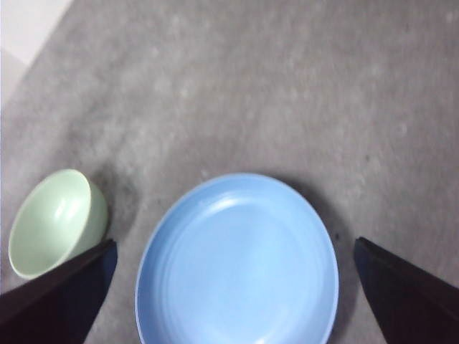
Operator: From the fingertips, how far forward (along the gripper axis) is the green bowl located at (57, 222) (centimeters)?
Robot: ~30.5 cm
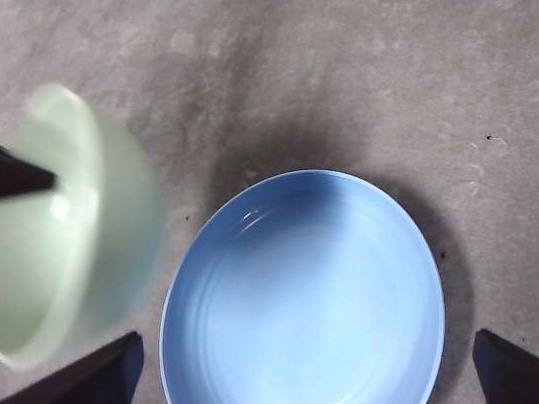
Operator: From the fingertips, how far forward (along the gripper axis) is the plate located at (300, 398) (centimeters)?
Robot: ~12.9 cm
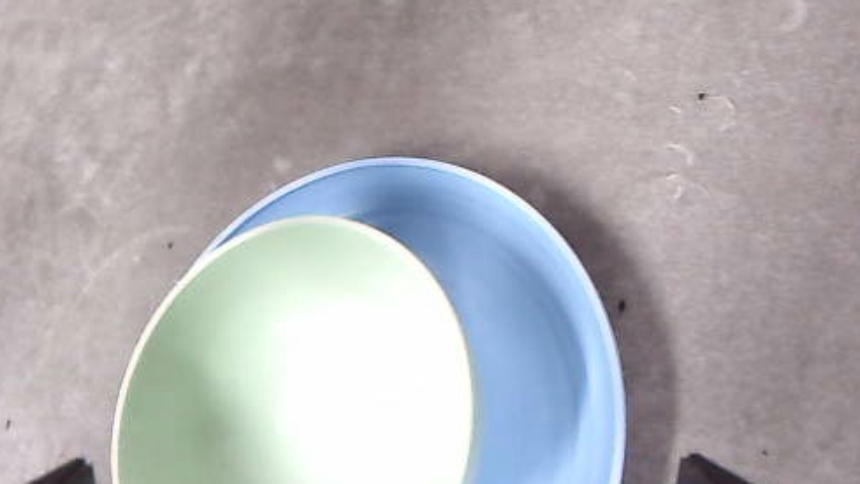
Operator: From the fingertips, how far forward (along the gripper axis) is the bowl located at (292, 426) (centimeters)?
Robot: ~14.5 cm
